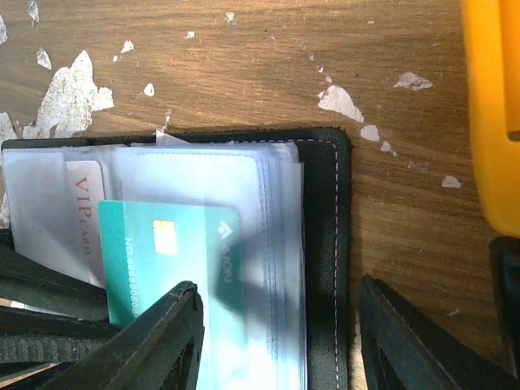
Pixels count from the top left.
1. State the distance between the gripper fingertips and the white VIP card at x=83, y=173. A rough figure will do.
88 mm
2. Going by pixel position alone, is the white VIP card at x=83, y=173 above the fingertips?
yes
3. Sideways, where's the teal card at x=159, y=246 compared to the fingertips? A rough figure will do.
left by 39 mm
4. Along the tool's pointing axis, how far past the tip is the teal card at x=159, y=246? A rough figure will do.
17 mm
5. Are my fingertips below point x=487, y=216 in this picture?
yes
